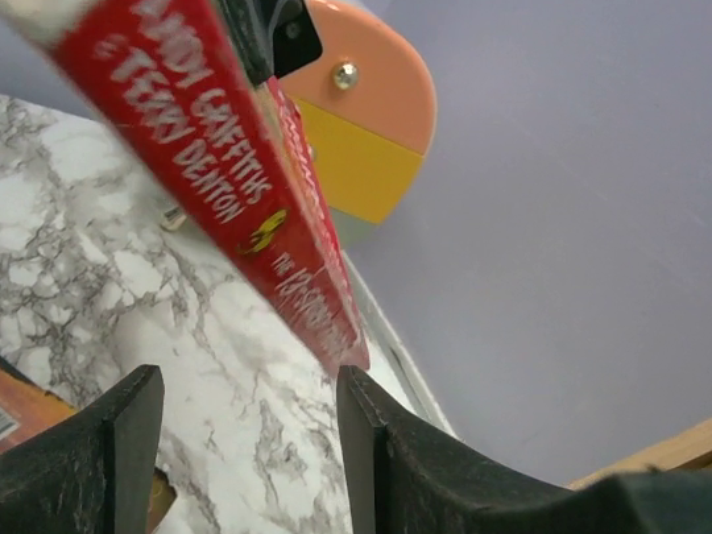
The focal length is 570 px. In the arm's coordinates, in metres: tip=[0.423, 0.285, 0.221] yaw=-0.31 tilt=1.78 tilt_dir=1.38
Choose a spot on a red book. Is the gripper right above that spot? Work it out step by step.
Red book: at (135, 38)
Going straight down, the gripper lands at: (247, 373)
Error right in the picture ≈ -0.049 m
Error up in the picture ≈ -0.054 m (measured parallel to the ground, though from here the point appears above the landing spot)
Picture right, in the arm's axes = (cos(yaw), sin(yaw)) = (cos(-0.31), sin(-0.31)) = (0.952, -0.305)
Picture up, in the arm's axes = (-sin(yaw), cos(yaw)) = (0.305, 0.952)
Move = error right · picture right + error up · picture up = -0.049 · (0.952, -0.305) + (-0.054) · (0.305, 0.952) = (-0.063, -0.036) m
Goal = tip + move = (0.423, 0.285) + (-0.063, -0.036) = (0.360, 0.249) m
Length of the move = √((-0.063)² + (-0.036)²) = 0.073 m
Lined up (within 0.02 m)? 0.073 ≥ 0.02, so no
